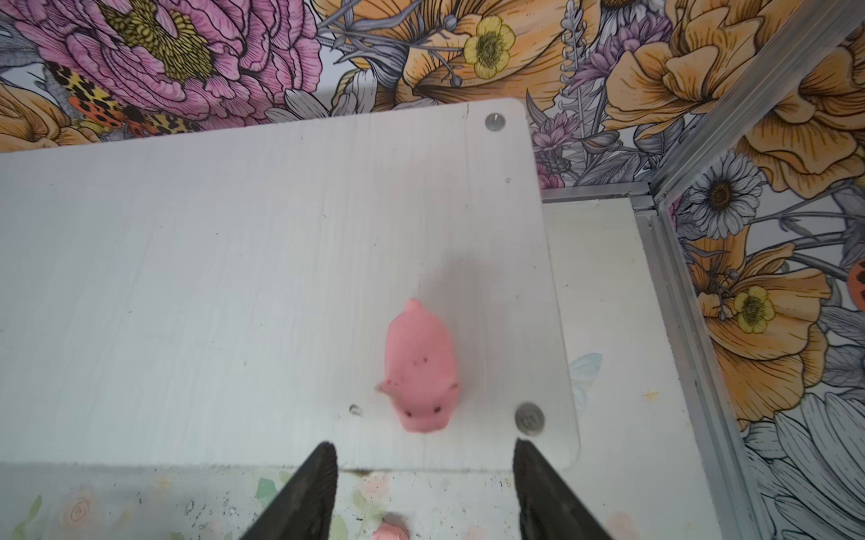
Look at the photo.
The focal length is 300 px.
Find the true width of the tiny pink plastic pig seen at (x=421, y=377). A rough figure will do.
around 30 mm

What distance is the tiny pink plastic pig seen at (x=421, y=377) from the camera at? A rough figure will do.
around 117 mm

